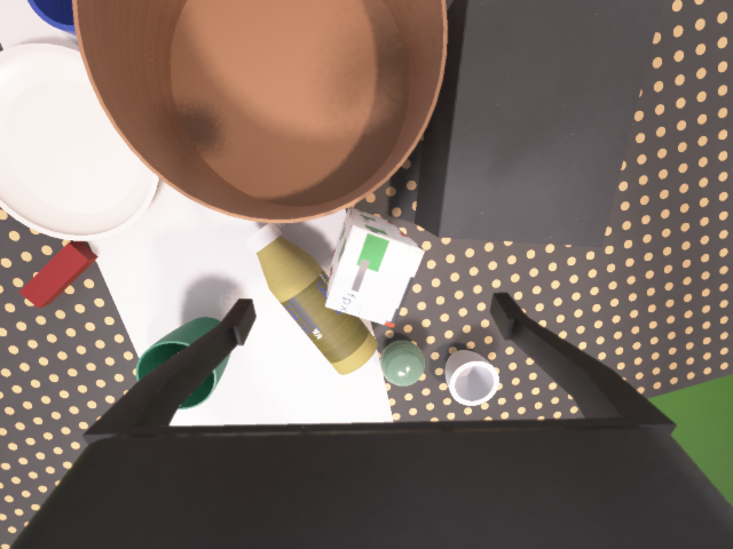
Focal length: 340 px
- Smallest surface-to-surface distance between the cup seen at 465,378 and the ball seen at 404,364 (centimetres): 2.3cm
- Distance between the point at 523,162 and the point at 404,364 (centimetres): 18.8cm
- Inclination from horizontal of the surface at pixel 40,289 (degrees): 0 deg
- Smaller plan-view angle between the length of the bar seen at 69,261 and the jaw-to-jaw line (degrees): 39 deg
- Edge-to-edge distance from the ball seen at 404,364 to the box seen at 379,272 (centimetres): 7.4cm
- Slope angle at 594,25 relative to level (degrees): 0 deg
